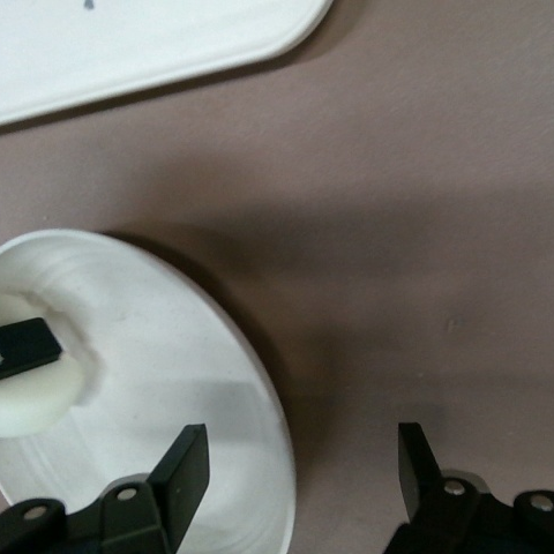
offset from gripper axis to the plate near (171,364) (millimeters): left: 65, up: 14
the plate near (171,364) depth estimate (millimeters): 211
